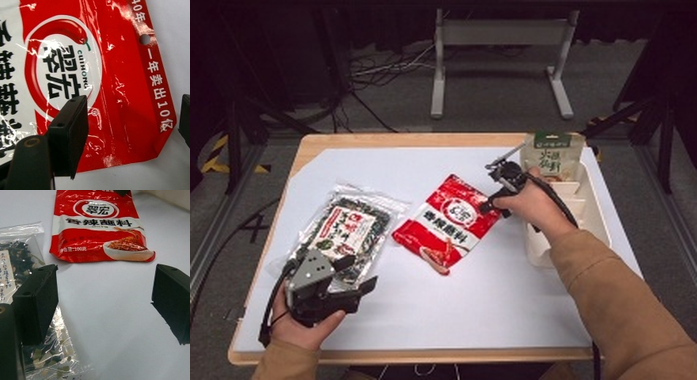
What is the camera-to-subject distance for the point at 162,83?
10.8 cm

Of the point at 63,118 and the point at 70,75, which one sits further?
the point at 70,75

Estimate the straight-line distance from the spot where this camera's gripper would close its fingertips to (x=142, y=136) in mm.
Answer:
22

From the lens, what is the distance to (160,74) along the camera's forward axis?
109mm

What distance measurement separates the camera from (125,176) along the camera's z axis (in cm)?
11.7

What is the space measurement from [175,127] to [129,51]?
2.41 inches

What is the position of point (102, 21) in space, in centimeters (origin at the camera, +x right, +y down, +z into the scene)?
(0.6, -5.5, 12.9)

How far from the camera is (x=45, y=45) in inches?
5.68

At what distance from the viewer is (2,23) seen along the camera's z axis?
0.507 feet

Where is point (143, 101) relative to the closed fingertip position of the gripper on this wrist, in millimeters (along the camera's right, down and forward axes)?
(8, -3, 2)

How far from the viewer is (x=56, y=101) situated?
136 millimetres

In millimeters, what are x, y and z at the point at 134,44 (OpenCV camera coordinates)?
(28, -35, 118)

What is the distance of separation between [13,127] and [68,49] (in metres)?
0.072

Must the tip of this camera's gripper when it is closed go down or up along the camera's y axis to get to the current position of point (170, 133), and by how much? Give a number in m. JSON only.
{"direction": "down", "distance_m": 0.017}

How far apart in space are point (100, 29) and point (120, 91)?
0.049 meters

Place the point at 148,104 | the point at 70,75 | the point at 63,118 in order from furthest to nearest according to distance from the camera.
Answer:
the point at 70,75 → the point at 148,104 → the point at 63,118

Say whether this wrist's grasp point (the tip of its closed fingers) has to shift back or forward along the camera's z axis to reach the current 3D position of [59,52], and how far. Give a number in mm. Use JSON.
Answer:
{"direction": "forward", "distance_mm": 30}

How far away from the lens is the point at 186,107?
0.085 m

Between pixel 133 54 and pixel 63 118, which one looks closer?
pixel 63 118

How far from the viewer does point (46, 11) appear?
0.147 metres

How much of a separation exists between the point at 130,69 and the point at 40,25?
8.4 centimetres

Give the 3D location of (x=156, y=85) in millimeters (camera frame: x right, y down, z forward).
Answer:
(41, -6, 109)

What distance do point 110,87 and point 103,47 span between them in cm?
3.0

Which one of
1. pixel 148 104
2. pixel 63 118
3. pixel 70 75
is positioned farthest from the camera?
pixel 70 75

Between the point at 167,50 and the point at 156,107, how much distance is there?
0.149 feet

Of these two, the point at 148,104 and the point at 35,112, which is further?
the point at 35,112

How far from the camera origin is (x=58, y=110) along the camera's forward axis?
0.135m
